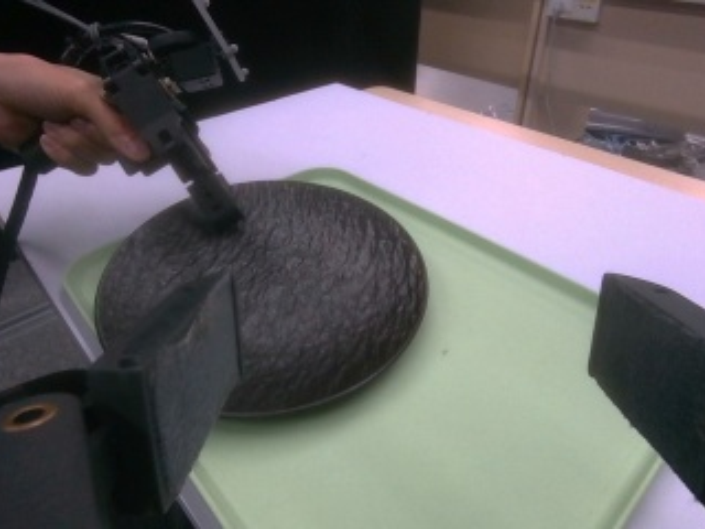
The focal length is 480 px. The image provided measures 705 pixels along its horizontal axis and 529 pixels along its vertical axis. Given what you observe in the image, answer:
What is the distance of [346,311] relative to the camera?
0.307 m

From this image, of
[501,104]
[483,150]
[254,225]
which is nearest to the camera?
[254,225]

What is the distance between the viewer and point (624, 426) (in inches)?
9.94

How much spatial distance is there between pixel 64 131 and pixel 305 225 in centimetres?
17.5

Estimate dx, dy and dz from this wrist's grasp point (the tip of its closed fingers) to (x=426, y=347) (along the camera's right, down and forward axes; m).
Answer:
(0.034, 0.046, 0.192)

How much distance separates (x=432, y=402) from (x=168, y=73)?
11.29 inches

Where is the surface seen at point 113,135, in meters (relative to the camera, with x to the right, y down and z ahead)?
(-0.157, -0.085, 0.321)

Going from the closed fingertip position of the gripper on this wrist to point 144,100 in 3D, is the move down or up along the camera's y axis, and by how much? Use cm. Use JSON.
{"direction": "up", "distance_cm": 11.2}

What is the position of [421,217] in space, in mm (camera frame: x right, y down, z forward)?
(62, -42, 421)

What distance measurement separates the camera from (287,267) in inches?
13.34

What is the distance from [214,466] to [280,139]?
424 millimetres

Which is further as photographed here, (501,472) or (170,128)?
(170,128)

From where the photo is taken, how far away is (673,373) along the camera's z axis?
0.076 metres

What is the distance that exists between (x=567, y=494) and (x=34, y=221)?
472mm

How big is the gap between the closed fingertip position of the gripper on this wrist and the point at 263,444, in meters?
0.178

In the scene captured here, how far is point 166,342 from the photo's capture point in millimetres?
65

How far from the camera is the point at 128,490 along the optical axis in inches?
2.46

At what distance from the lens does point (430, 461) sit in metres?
0.242

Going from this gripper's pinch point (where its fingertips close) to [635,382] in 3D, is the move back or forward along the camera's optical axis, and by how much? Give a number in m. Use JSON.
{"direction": "back", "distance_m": 0.026}

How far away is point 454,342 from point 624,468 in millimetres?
114

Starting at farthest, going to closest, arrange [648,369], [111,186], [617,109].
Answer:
[617,109] > [111,186] > [648,369]

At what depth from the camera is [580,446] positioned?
24.5 centimetres

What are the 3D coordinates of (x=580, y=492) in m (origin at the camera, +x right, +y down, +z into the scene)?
(0.110, 0.110, 0.225)

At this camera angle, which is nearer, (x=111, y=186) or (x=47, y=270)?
(x=47, y=270)

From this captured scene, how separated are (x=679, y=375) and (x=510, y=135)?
1.984 feet

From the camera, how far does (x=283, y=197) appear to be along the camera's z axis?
0.388m
